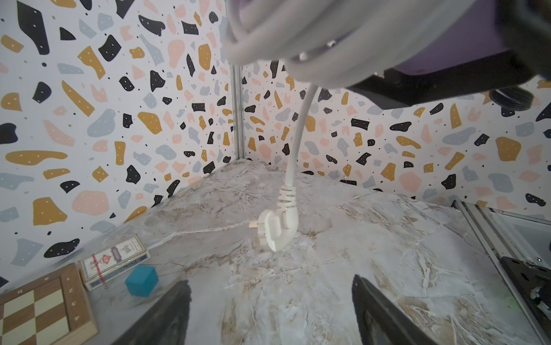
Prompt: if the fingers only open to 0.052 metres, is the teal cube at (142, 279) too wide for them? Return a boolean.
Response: false

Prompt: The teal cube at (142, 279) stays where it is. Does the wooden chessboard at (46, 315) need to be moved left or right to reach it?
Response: right

